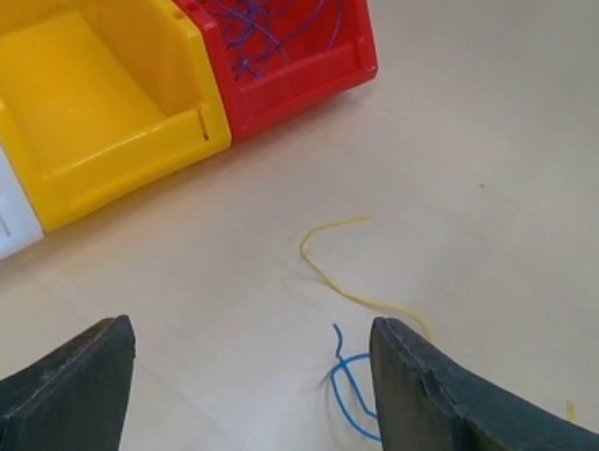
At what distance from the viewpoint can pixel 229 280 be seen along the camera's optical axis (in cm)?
36.1

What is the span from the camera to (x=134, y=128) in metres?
0.40

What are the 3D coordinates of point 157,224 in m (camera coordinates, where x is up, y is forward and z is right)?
(0.000, 0.372, -0.083)

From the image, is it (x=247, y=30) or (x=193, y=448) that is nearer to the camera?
(x=193, y=448)

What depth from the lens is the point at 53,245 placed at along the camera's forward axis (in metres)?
0.35

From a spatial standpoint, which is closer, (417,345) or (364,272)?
(417,345)

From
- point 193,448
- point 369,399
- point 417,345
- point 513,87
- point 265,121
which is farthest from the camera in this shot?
point 513,87

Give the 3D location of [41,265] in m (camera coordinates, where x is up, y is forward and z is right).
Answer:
(-0.022, 0.344, -0.141)

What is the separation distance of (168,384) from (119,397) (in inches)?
7.71

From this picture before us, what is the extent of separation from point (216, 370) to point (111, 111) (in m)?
0.18

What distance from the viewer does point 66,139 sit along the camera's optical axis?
389 millimetres

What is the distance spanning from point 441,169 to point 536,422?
36.5 centimetres

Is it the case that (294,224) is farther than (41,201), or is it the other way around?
(294,224)

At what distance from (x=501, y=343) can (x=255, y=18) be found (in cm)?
27.8

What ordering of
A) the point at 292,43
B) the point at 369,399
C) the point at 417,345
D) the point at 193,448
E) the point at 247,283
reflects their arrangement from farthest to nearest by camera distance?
the point at 292,43
the point at 247,283
the point at 369,399
the point at 193,448
the point at 417,345

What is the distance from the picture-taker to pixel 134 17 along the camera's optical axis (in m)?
0.38

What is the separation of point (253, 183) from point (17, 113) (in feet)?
0.50

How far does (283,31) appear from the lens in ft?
1.50

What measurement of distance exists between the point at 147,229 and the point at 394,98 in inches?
8.09

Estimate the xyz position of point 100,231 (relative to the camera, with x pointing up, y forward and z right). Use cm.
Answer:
(-0.3, 36.2, -11.4)

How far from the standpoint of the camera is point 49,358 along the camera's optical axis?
0.11 m

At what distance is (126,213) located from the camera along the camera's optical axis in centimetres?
37.2

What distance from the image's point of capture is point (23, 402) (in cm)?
9.0
